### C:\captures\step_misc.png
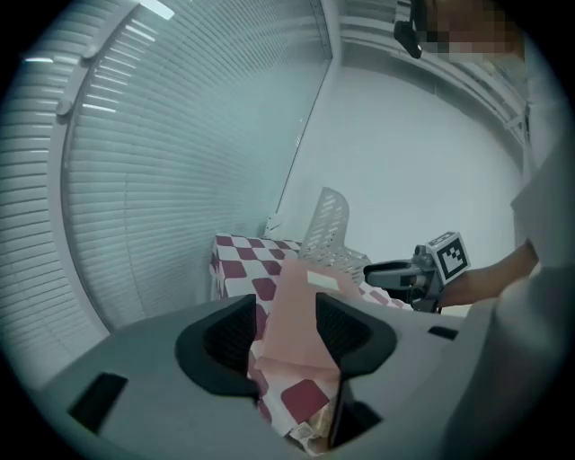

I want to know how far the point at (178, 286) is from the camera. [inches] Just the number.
16.1
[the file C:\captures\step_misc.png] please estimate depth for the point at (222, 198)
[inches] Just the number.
19.7
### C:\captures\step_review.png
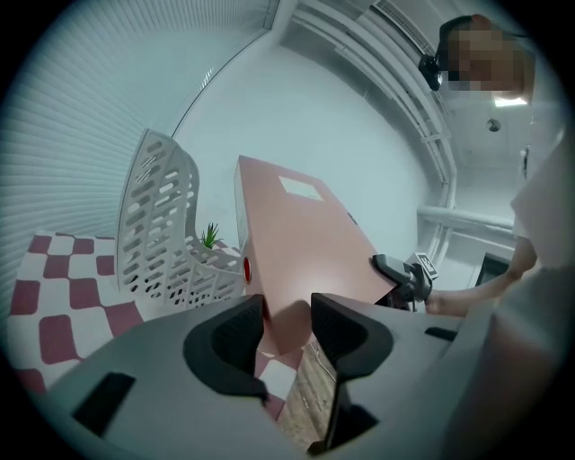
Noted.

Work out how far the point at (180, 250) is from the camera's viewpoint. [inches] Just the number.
7.8
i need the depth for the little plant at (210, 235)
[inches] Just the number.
18.3
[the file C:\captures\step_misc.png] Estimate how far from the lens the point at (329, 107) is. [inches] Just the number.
36.2
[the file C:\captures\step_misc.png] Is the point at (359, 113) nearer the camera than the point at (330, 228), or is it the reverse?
point at (330, 228)
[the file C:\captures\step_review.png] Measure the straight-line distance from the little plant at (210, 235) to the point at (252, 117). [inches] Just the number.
36.3
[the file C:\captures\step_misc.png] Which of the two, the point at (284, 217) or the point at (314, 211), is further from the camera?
point at (284, 217)
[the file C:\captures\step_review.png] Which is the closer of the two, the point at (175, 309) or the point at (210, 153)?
point at (175, 309)
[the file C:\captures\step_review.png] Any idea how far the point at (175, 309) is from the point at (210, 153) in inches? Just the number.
37.1
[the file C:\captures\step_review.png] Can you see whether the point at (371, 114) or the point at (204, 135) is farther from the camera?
point at (371, 114)
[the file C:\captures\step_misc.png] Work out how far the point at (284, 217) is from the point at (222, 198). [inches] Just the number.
24.7
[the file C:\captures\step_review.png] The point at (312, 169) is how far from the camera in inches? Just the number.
39.4
